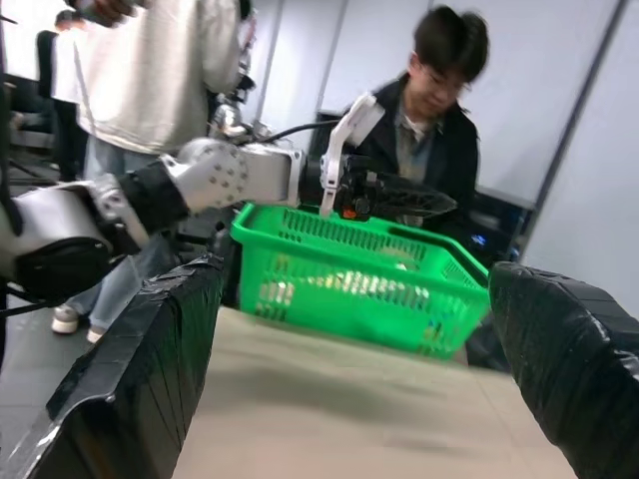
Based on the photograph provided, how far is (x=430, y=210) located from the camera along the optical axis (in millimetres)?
406

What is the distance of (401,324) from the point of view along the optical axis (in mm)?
576

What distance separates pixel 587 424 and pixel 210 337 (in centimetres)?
7.5

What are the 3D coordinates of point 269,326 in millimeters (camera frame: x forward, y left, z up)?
(549, 66, -119)

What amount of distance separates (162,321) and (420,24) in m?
1.023

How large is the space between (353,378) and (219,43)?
0.957 metres

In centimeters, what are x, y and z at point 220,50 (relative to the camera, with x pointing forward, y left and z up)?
(105.3, 26.1, 51.9)

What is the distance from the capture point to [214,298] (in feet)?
0.308

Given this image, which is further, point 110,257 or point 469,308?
point 469,308

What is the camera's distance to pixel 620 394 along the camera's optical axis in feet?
0.198

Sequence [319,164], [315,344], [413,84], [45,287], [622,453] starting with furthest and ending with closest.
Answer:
[413,84] > [315,344] > [319,164] > [45,287] > [622,453]

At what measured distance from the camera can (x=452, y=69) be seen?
0.892m

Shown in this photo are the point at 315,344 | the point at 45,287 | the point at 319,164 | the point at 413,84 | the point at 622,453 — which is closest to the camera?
the point at 622,453

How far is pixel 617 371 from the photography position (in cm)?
6.0

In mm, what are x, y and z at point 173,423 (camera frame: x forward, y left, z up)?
(68, 25, -32)

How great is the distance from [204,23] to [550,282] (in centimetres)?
117.8

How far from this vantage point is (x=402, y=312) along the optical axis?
571mm

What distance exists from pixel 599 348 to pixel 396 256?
72.9 cm

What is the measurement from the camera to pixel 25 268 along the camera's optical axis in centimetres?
27.5

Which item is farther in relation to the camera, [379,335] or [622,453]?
[379,335]

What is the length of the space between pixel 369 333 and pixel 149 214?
1.214 ft

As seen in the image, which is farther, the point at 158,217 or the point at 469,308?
the point at 469,308

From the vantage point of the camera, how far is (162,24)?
40.26 inches
